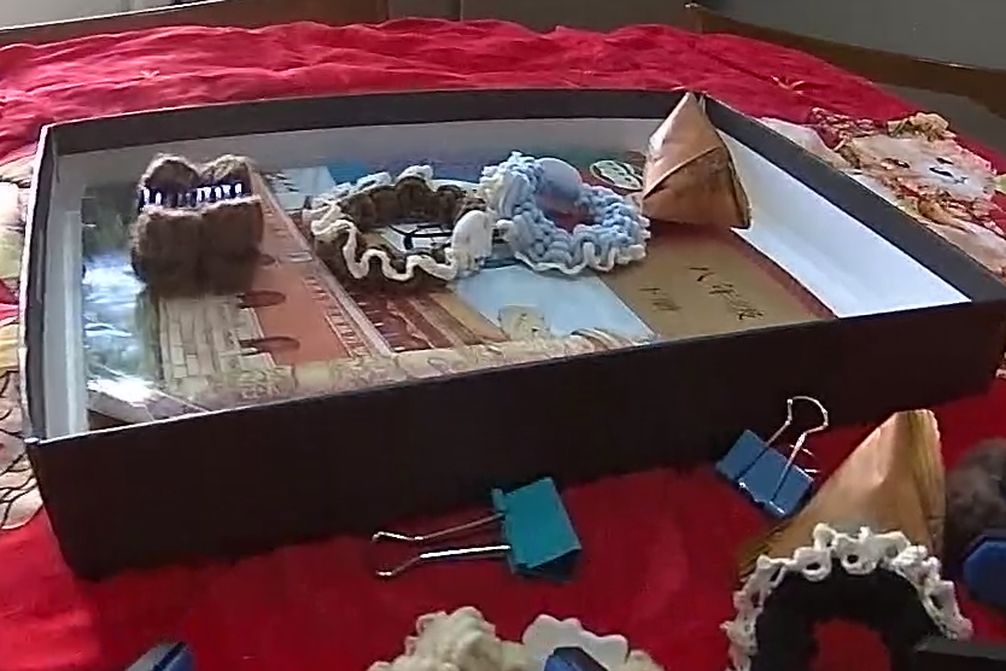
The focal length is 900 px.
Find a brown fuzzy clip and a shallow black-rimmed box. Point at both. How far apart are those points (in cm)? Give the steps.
Brown fuzzy clip: at (185, 244), depth ≈ 27.8 cm
Shallow black-rimmed box: at (922, 326), depth ≈ 24.3 cm
Difference across the image ≈ 23.3 cm
Depth difference = 27.8 − 24.3 = 3.5 cm
Straight-line distance = √(difference across the image² + depth difference²) = √(23.3² + 3.5²) = 23.6 cm
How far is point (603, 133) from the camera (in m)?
0.409
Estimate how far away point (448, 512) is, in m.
0.222
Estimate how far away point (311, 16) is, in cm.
72.8
